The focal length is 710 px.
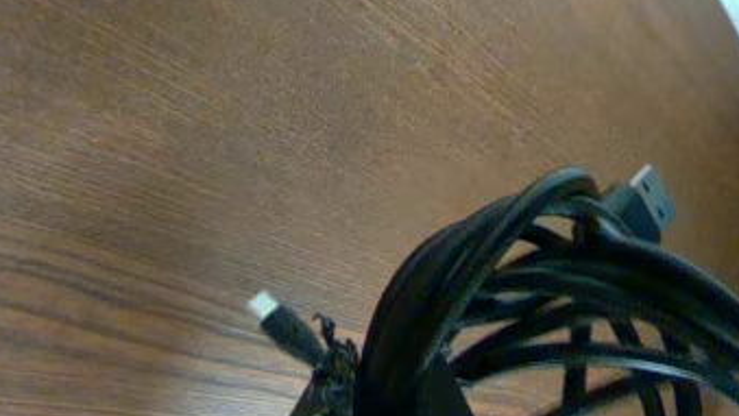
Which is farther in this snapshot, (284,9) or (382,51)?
(382,51)

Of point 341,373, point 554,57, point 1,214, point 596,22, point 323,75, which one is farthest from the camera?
point 596,22

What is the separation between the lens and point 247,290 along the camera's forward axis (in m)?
0.306

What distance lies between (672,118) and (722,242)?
0.216m

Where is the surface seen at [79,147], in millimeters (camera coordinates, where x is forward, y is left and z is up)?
(244, 99, 21)

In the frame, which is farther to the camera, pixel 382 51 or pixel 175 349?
pixel 382 51

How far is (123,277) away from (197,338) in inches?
1.72

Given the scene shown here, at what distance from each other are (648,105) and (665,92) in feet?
0.122

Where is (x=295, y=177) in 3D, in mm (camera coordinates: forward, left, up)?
(314, 32, 14)

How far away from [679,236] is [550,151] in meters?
0.261

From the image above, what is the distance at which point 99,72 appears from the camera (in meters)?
0.245

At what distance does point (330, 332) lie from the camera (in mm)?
342

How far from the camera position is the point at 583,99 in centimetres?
49.2

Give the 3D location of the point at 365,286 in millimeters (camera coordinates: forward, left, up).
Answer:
(356, 2, -38)

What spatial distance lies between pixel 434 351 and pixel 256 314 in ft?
0.751

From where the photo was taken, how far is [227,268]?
0.296m

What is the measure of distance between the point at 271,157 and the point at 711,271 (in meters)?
0.600

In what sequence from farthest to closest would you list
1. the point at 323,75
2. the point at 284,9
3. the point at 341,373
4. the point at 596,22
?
the point at 596,22, the point at 323,75, the point at 284,9, the point at 341,373

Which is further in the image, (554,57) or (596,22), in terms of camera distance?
(596,22)

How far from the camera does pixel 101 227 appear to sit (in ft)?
0.837

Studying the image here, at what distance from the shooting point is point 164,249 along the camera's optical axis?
0.900 feet

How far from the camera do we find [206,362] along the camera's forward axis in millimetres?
296

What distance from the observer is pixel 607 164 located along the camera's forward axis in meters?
0.530
